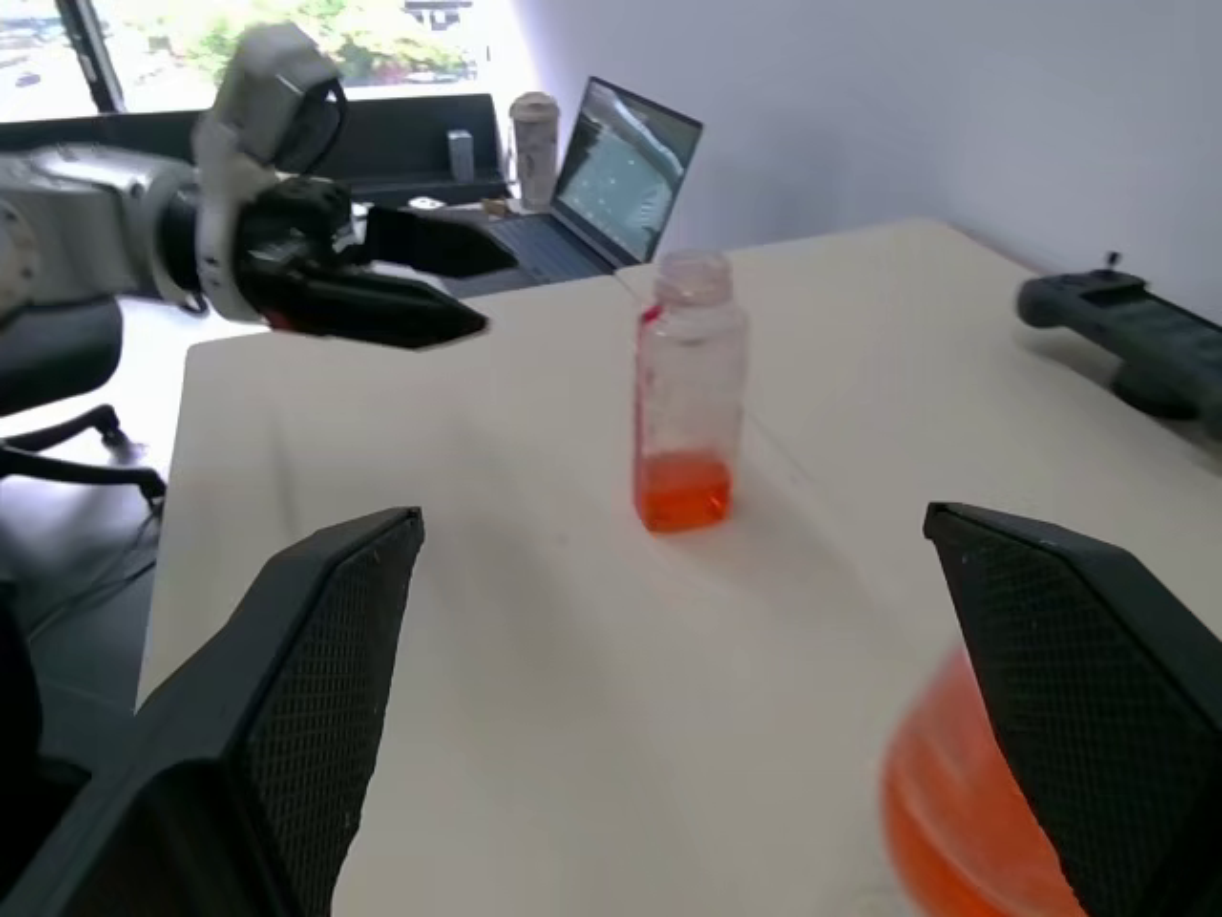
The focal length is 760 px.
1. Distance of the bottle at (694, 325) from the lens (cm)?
36.6 centimeters from the camera.
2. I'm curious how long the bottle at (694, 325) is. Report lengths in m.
Roughly 0.154 meters.
